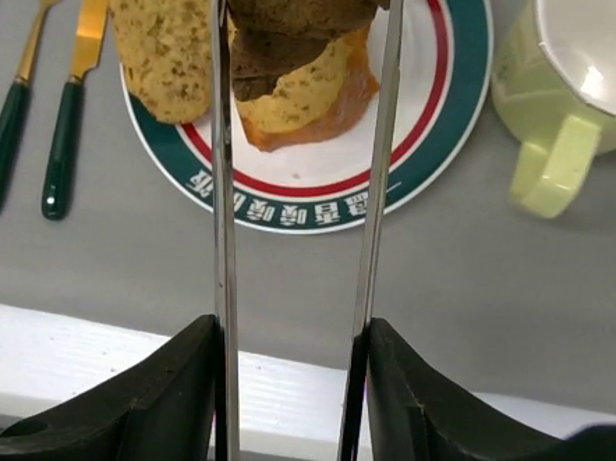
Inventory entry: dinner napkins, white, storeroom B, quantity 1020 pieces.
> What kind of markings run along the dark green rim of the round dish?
White Chinese characters are printed along the rim.
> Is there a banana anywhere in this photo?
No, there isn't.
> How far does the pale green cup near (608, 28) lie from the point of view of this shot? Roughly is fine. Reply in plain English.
231mm or so.
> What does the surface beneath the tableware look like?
It is a plain, smooth grey surface with a white strip along the side nearest the gripper.
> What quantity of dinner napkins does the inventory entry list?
1020 pieces
